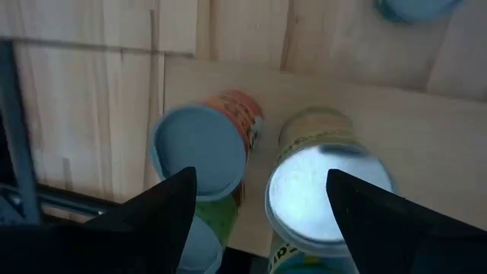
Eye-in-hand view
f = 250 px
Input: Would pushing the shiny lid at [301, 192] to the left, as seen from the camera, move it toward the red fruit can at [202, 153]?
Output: yes
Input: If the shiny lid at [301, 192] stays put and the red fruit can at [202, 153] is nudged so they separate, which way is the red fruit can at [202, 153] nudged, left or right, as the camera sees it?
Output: left
